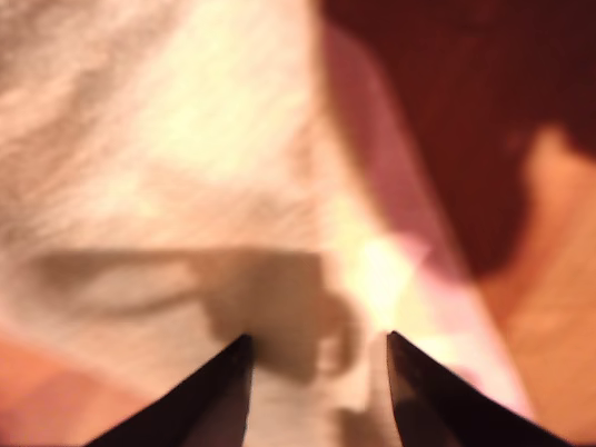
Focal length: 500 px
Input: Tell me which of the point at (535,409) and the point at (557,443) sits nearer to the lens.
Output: The point at (557,443).
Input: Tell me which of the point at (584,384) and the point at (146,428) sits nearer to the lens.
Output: The point at (146,428).
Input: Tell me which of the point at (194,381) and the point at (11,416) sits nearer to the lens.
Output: The point at (194,381).
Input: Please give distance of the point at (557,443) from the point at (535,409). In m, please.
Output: Approx. 0.072 meters.
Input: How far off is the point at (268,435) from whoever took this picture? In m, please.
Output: Approx. 0.140 meters.
